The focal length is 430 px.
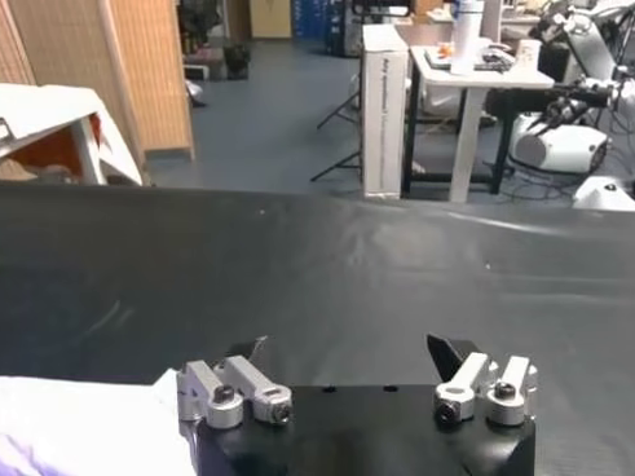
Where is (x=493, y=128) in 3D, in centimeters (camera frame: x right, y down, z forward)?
(135.0, -83.8, 323.3)

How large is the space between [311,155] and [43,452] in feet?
8.73

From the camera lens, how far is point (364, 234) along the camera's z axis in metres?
0.51

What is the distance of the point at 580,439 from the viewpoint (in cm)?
28.6

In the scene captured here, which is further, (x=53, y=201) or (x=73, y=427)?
(x=53, y=201)

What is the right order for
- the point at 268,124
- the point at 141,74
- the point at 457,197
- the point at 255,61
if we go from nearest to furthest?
the point at 457,197, the point at 141,74, the point at 268,124, the point at 255,61

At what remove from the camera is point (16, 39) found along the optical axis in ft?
6.79

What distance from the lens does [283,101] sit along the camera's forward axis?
3967 millimetres

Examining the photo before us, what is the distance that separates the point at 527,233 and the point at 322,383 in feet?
1.07

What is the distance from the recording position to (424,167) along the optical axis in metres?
2.68

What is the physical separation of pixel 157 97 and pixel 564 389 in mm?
2671

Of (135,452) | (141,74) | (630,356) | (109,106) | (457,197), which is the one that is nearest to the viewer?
(135,452)

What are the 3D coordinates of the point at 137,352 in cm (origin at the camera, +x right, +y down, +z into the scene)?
(-15.3, 9.8, 36.5)

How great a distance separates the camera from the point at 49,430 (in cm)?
30.0

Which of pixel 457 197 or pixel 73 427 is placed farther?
pixel 457 197

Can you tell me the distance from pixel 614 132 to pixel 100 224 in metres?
3.60

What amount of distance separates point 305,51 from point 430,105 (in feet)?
11.14

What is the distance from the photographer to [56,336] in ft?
1.25

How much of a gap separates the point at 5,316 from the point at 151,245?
15.5 cm

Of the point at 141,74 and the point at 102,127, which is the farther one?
the point at 141,74

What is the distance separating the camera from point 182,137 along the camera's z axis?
273.1cm

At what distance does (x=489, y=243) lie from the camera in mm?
490

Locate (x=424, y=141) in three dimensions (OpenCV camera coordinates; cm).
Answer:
(77.5, -69.4, 306.1)
